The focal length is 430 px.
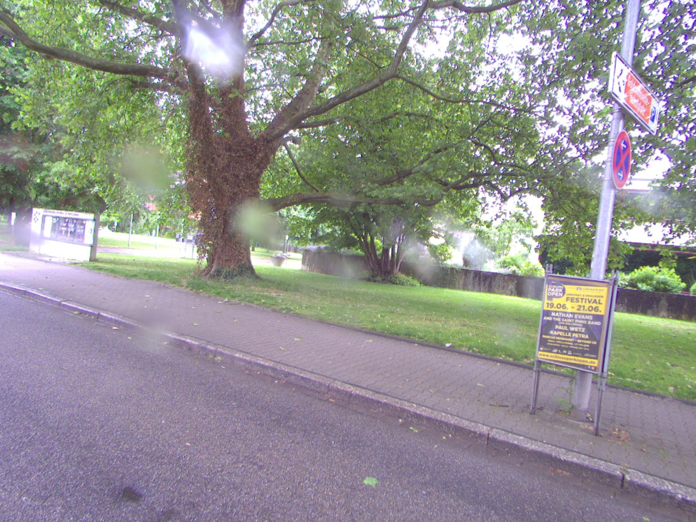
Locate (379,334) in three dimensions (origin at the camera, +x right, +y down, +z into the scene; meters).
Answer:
(0.62, 1.38, 8.24)

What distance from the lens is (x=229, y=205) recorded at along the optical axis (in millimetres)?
13274

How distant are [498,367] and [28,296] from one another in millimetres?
10039

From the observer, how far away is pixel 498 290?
2489 centimetres

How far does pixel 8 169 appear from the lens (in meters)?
27.5

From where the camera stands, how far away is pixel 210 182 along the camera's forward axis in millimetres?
12637

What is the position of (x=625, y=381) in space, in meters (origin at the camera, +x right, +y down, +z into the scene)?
(4.15, 1.74, 6.22)

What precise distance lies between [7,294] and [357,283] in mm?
14999

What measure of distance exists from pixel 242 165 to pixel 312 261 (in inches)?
673

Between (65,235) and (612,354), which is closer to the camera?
(612,354)

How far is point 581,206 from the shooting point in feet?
46.2

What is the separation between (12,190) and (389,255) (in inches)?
957

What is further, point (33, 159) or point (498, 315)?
point (33, 159)

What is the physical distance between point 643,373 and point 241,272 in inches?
423

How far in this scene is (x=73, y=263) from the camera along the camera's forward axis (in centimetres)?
1584

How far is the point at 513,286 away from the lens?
24.5 metres

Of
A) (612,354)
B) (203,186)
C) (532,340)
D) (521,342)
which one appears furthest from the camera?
(203,186)

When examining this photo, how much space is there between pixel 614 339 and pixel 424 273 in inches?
902

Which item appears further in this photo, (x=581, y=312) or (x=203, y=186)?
(x=203, y=186)

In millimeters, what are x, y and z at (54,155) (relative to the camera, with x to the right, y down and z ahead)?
(-18532, -6444, 28140)

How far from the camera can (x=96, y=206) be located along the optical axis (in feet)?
118

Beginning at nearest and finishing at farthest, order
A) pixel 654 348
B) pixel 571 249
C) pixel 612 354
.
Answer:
pixel 612 354 → pixel 654 348 → pixel 571 249

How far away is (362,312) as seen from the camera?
33.1 feet
